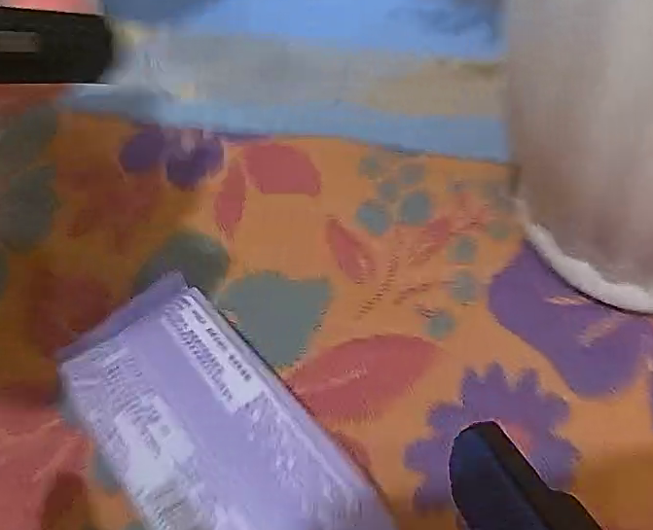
Prompt: Camera distance of point x=85, y=198?
Response: 19 cm

Prompt: What is the distance between the camera and point x=121, y=523?
Response: 13 cm

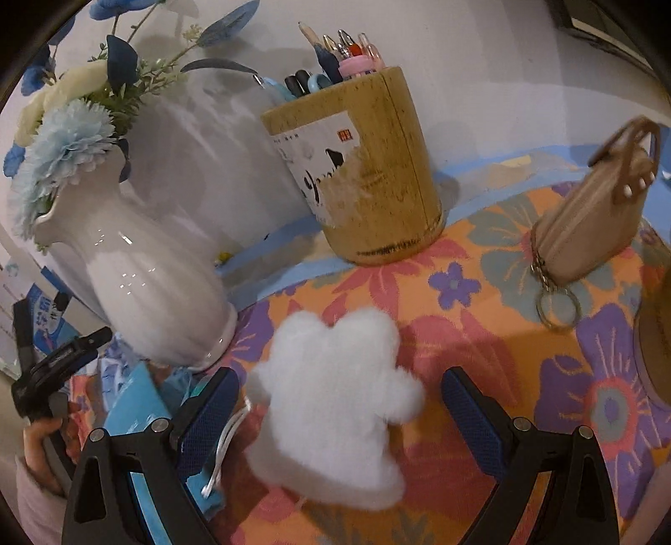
Prompt: Camera distance of point x=361, y=164?
Response: 13 cm

Prompt: What is the distance between the camera and point x=373, y=358?
Response: 10 cm

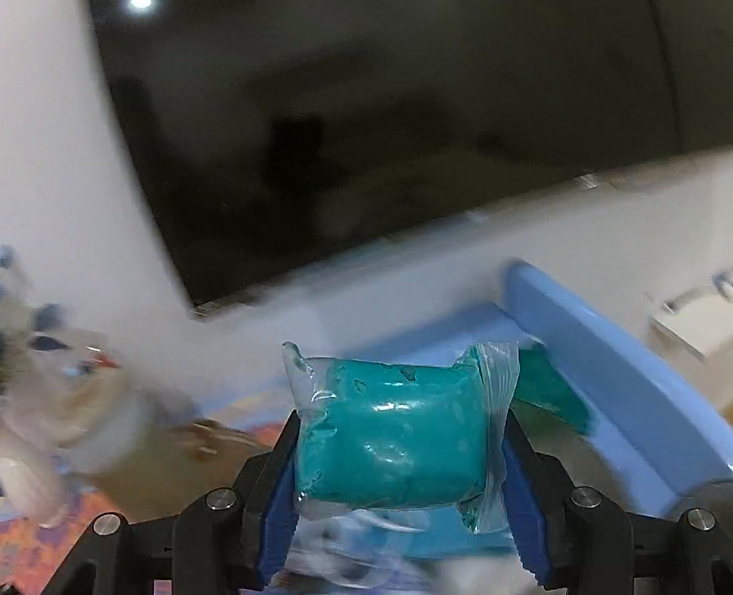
Prompt: Camera distance of point x=520, y=281?
Response: 44 cm

Prompt: What is the distance between the camera and point x=339, y=91?
Response: 31 cm

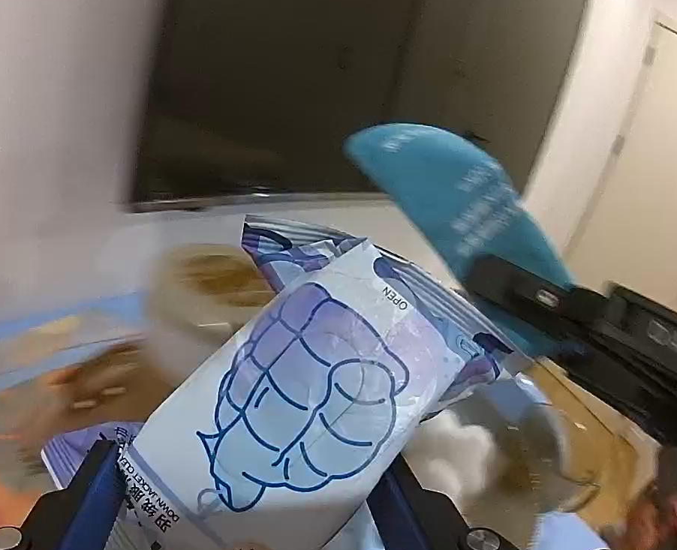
Prompt: Camera distance of point x=448, y=29?
Response: 50 cm

Prompt: What is the distance between the camera and point x=204, y=133?
Response: 33 cm

